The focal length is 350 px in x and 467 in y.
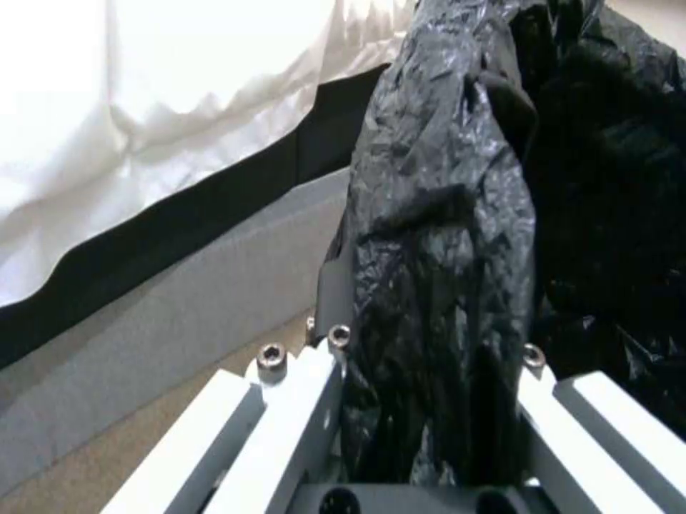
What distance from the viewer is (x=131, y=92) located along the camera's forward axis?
0.830 feet

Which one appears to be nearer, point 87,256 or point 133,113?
point 133,113

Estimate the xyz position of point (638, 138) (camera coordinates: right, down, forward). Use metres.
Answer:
(0.137, -0.041, 0.158)

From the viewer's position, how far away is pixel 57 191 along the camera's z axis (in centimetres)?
23.8

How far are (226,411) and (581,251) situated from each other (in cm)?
19.6

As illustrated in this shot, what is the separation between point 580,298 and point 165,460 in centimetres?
21.8

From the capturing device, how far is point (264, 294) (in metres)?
0.55

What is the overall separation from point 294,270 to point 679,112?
0.48 meters

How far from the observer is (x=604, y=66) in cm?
14.8

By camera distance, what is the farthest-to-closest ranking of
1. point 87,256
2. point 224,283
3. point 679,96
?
point 224,283 → point 87,256 → point 679,96

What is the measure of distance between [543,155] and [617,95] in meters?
0.03

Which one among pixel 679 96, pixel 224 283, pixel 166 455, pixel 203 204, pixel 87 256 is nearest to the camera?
pixel 166 455

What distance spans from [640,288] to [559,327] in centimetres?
4.2

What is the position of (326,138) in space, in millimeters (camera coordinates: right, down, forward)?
(-24, -139, 548)

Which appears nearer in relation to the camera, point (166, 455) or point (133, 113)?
point (166, 455)

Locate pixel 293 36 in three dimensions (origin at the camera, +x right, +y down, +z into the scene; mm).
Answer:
(-46, -157, 329)

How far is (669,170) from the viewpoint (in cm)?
16.0

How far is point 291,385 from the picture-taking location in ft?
0.28

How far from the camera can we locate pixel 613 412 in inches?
3.00

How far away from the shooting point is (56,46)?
0.21m

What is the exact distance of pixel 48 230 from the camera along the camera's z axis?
248mm

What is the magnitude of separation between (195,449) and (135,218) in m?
0.33

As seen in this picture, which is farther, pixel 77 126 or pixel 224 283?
pixel 224 283
